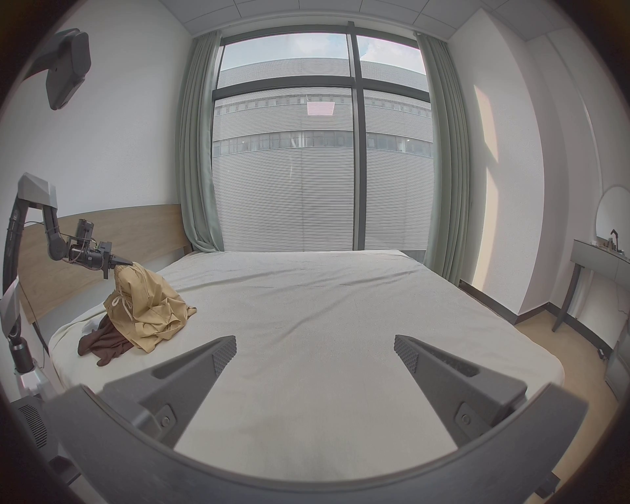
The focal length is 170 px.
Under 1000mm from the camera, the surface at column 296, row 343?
Yes.

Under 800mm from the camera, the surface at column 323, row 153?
No.

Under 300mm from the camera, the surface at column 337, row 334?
No.

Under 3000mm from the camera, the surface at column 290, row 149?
Yes.

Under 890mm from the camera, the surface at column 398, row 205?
No.

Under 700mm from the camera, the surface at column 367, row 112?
No.

